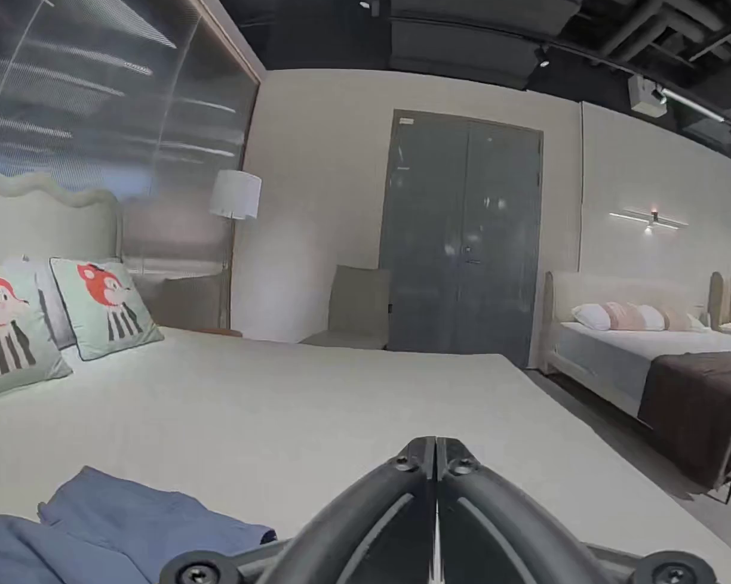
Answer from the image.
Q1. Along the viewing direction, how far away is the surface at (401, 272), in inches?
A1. Approximately 116.9 in.

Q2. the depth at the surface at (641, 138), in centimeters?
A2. Approximately 256.7 cm.

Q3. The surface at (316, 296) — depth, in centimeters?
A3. Approximately 302.8 cm.

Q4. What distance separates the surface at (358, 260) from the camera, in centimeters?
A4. Approximately 298.6 cm.

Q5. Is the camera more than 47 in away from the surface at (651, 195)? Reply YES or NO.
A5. YES.

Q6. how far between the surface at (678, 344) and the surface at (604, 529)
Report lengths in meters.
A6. Approximately 2.080 m.

